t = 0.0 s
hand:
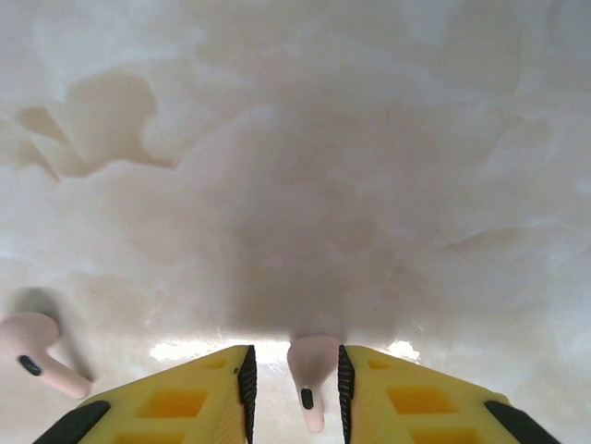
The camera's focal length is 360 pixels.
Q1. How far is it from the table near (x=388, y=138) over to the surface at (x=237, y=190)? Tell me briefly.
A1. Approximately 4.4 cm.

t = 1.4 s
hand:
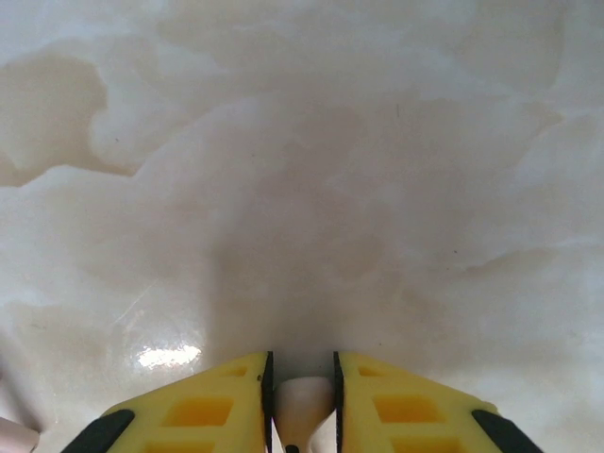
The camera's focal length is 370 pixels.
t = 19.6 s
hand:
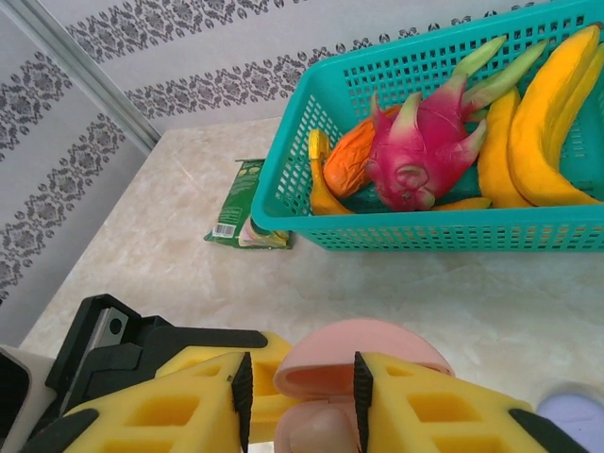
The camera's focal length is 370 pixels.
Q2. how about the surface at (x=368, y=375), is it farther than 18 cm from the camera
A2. No.

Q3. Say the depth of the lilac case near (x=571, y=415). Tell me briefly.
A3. Maybe 25.0 cm.

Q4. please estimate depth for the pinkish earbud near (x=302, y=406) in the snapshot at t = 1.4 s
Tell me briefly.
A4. Maybe 8.8 cm.

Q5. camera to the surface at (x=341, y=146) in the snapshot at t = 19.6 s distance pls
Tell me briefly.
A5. Maybe 42.8 cm.

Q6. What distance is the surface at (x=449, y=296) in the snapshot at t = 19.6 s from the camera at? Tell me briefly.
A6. 35.0 cm or so.

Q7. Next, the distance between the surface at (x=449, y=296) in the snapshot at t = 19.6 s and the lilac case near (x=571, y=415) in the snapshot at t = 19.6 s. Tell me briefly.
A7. The distance is about 12.7 cm.

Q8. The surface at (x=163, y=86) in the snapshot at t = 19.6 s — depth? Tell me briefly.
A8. Somewhere near 67.1 cm.

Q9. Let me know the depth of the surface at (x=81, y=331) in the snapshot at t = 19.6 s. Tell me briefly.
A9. It's 13.2 cm away.

